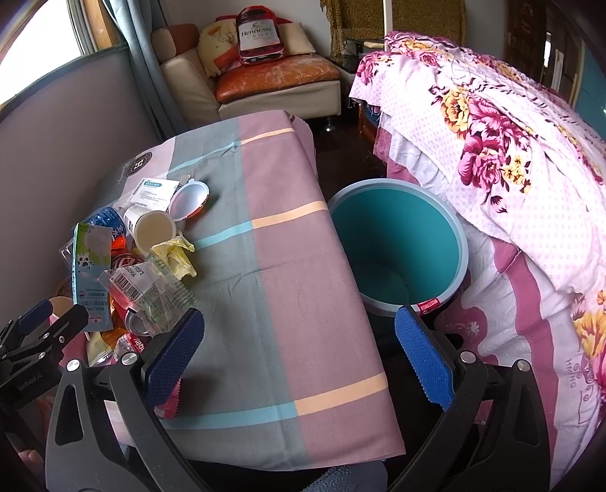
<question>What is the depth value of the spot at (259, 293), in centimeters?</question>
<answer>23.3</answer>
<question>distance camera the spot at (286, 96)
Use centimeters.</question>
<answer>99.0</answer>
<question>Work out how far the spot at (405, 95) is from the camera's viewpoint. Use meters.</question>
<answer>0.442</answer>
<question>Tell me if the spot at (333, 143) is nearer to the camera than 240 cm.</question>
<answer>yep</answer>
